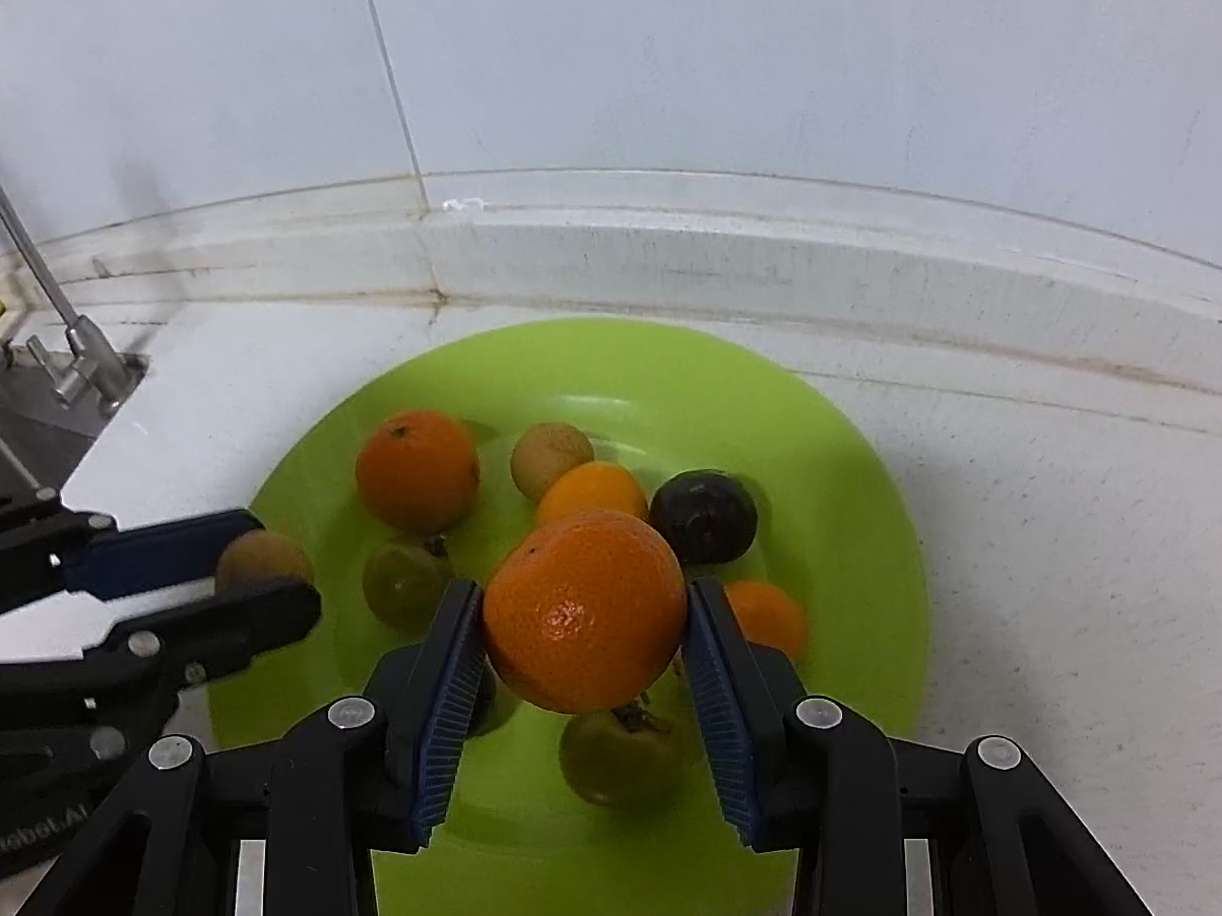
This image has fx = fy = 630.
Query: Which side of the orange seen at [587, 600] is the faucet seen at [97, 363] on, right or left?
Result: Left
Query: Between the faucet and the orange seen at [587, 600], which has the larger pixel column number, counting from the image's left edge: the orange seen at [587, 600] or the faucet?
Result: The orange
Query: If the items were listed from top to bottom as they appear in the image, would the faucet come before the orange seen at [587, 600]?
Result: Yes
